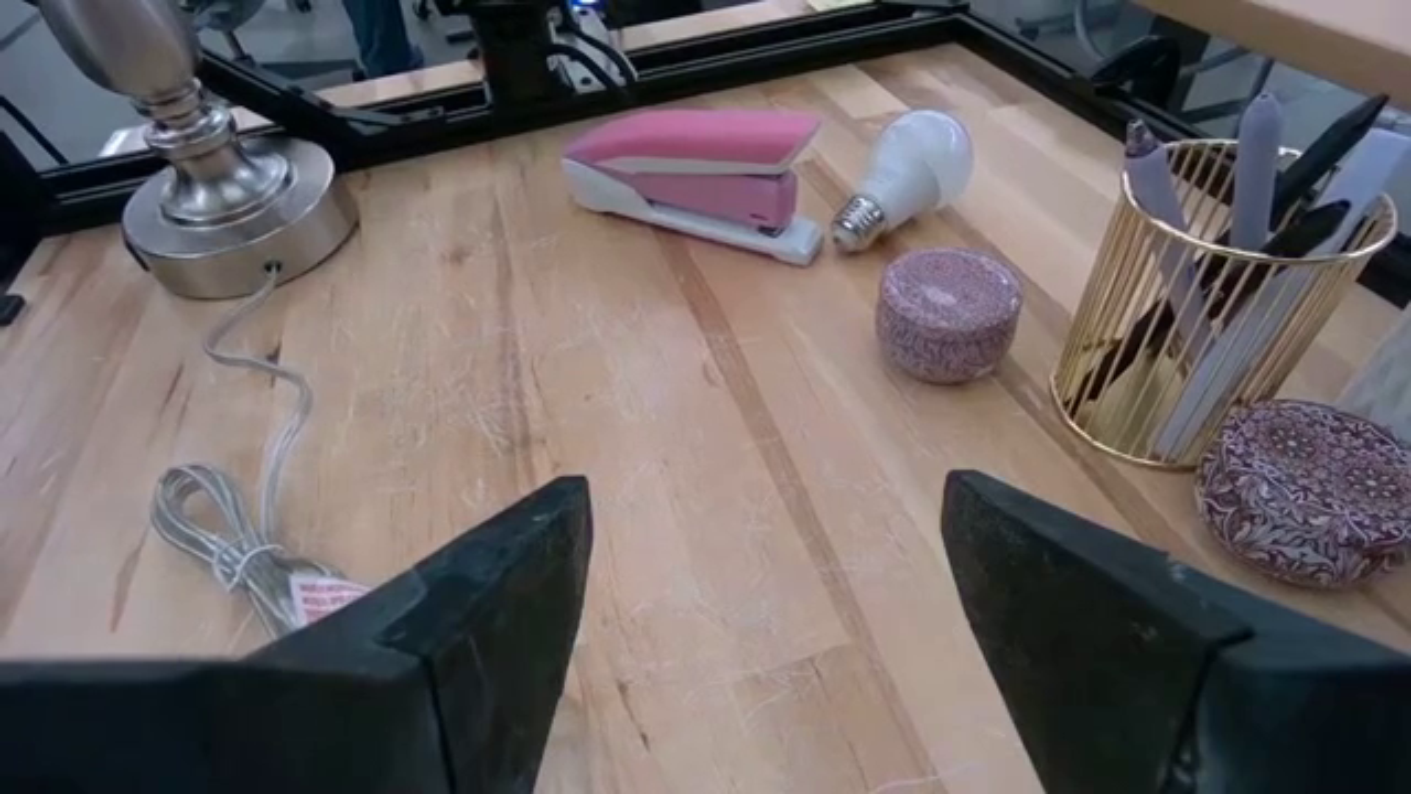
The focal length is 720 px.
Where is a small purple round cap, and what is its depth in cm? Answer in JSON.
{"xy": [951, 314], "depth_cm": 30.3}
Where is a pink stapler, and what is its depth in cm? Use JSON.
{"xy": [695, 170], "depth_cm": 38.9}
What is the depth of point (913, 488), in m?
0.288
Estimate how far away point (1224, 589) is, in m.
0.069
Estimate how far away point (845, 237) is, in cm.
38.7
